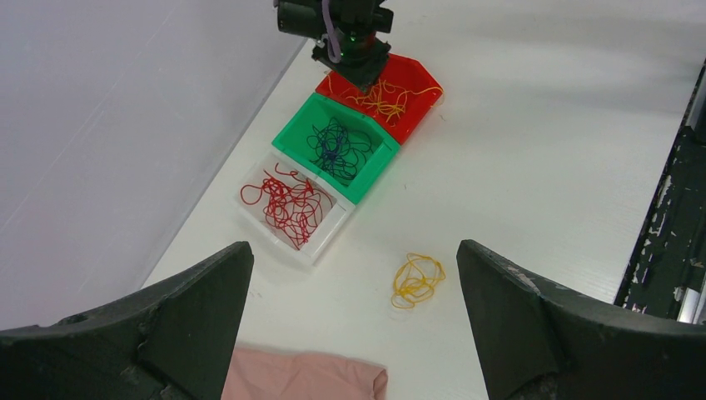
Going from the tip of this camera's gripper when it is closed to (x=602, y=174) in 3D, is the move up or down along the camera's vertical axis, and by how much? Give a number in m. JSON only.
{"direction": "up", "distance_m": 0.055}

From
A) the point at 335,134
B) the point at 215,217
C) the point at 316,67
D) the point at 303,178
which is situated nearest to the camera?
the point at 303,178

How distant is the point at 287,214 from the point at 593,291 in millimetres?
452

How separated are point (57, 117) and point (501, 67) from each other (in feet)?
2.286

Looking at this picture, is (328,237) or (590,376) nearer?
(590,376)

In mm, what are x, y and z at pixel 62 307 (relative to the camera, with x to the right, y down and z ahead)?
(-510, 181, 610)

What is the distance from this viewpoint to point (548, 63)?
57.3 centimetres

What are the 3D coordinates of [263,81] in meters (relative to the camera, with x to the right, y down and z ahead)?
(-0.213, -0.267, 0.797)

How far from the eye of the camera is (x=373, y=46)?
1.687 ft

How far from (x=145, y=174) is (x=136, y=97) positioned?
13.6cm

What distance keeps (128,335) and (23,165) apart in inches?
24.70

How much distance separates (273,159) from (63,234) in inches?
14.14

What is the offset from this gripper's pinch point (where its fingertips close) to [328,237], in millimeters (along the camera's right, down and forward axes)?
(-45, 35, 400)

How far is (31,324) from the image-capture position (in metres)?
0.579

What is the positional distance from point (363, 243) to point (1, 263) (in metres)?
0.536

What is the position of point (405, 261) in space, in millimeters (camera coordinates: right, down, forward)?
(67, 87, 526)

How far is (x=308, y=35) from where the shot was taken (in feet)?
1.455

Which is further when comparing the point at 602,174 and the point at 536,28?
the point at 536,28

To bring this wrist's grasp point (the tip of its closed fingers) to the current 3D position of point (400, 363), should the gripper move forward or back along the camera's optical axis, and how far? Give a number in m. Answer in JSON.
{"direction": "forward", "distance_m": 0.323}

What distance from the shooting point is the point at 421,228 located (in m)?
0.538

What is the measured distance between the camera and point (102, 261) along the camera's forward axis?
2.100 ft

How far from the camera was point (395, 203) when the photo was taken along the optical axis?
57.1cm

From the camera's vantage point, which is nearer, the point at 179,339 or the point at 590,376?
the point at 590,376

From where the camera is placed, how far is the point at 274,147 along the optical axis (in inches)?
23.83

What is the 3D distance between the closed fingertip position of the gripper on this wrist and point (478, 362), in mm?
373

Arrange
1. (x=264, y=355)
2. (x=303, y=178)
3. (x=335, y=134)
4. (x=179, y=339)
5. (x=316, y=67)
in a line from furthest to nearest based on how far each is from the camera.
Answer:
1. (x=316, y=67)
2. (x=335, y=134)
3. (x=303, y=178)
4. (x=264, y=355)
5. (x=179, y=339)

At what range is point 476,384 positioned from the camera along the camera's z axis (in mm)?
432
